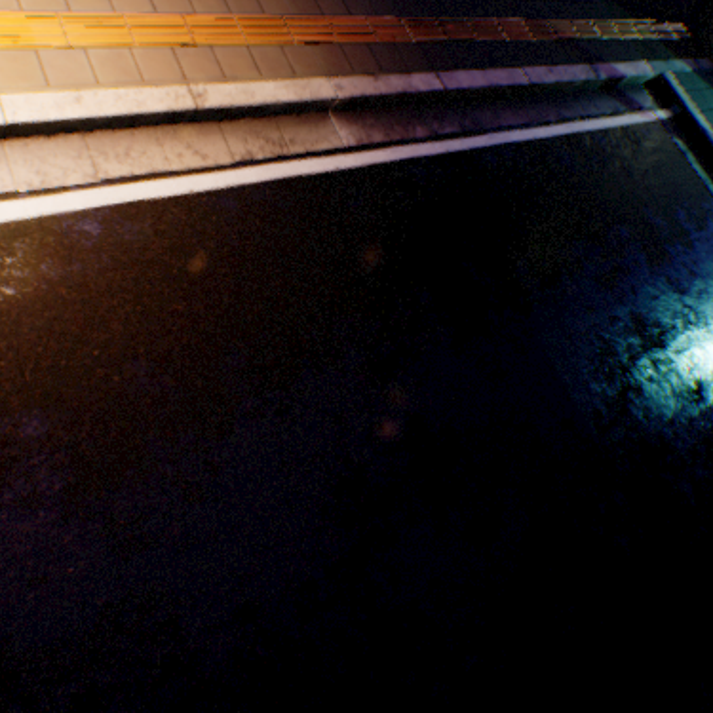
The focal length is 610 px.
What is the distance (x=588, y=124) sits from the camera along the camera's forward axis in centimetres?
745

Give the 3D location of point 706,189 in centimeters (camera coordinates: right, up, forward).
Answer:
(443, 222, 828)

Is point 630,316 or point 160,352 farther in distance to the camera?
point 630,316

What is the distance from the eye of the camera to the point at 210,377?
12.8 feet

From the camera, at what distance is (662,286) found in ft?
22.8

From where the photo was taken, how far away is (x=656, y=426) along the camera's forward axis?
19.8 ft

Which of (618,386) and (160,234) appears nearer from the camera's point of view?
(160,234)

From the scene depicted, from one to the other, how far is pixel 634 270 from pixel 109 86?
552cm

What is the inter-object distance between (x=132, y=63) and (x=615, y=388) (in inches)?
195

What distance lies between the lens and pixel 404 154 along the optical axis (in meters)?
5.57

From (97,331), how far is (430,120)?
13.0ft

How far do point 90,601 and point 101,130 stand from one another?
297 centimetres

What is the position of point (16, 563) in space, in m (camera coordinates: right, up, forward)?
(-1.72, -1.03, 3.05)

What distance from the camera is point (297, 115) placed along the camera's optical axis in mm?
5003

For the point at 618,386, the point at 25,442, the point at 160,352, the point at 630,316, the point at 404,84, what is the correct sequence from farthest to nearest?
the point at 630,316
the point at 618,386
the point at 404,84
the point at 160,352
the point at 25,442

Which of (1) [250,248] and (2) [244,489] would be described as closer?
(2) [244,489]

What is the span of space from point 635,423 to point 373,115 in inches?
142

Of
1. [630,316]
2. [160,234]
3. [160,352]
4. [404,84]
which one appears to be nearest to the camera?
[160,352]

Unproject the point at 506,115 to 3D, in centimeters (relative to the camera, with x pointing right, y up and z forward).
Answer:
(162, 267, 663)

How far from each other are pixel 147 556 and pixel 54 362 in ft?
3.95

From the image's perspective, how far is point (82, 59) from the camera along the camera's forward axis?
3.85m

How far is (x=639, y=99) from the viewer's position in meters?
8.33

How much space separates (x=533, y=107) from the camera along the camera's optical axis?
6952 millimetres
